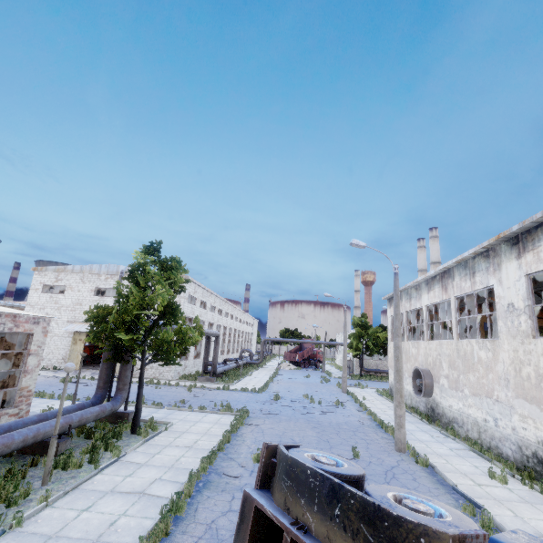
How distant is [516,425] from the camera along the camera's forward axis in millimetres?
12047

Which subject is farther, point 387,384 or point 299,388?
point 387,384

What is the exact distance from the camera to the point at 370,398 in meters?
27.1

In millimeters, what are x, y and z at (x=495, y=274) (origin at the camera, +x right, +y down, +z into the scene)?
(10932, 193, 13987)

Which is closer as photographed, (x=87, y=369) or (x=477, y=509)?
(x=477, y=509)

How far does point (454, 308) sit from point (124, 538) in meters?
18.6

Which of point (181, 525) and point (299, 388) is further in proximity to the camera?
point (299, 388)

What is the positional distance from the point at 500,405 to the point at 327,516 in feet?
46.1

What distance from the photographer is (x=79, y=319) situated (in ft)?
110

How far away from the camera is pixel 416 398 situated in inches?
870

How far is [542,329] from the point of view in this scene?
38.8 m

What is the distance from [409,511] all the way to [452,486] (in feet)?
30.7

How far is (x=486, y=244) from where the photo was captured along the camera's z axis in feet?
46.5

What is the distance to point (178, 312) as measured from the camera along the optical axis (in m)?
15.6

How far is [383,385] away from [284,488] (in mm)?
38212

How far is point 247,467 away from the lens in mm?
10557

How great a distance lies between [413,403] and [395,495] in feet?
74.0

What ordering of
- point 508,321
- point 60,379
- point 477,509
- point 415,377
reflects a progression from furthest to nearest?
point 60,379
point 415,377
point 508,321
point 477,509

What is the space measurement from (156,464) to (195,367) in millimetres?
28359

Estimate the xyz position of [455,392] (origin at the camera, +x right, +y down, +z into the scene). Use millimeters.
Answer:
(10875, 7187, 16855)

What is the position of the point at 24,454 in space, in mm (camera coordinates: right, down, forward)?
(-8963, 6658, 10645)

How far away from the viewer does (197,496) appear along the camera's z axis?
27.9ft

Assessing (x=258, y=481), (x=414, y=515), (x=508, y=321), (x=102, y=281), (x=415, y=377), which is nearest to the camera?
(x=414, y=515)
